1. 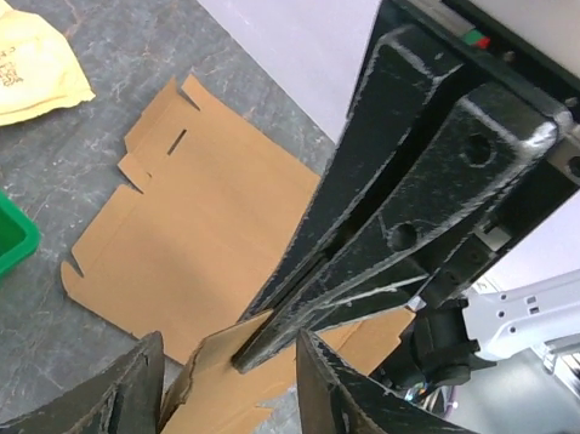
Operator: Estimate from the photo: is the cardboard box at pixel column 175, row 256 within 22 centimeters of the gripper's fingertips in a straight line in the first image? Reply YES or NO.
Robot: NO
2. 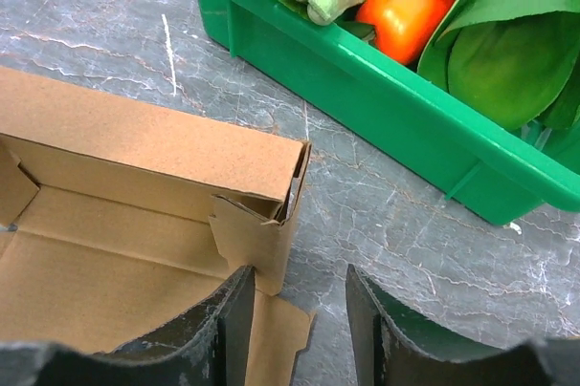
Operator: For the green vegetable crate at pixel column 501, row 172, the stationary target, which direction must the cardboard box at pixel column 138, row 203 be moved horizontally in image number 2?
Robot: right
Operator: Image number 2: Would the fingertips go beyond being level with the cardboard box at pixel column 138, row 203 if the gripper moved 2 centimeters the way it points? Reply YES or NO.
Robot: NO
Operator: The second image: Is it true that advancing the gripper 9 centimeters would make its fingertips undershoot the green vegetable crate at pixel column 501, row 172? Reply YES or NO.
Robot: NO
